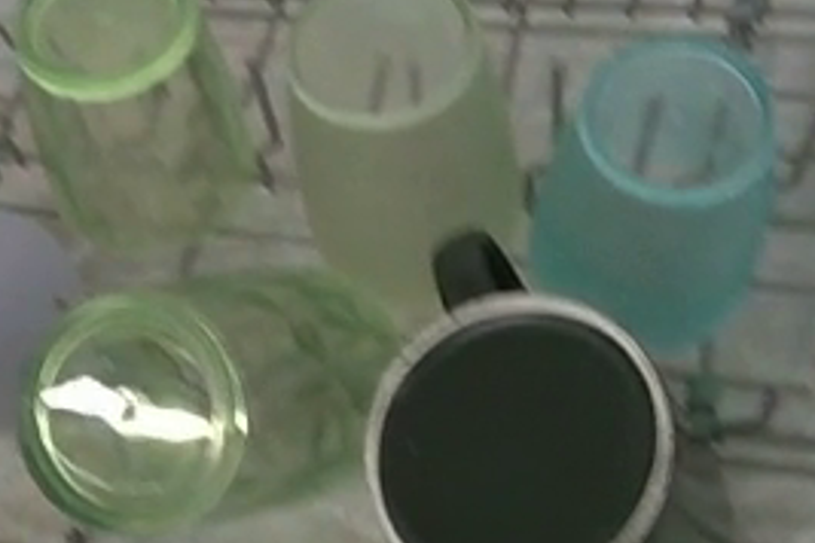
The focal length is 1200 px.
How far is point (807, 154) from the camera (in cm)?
48.0
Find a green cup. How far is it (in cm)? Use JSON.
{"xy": [196, 401], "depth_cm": 30.0}
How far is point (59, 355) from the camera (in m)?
0.303
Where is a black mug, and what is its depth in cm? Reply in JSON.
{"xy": [535, 471], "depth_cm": 29.7}
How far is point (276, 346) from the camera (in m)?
0.313
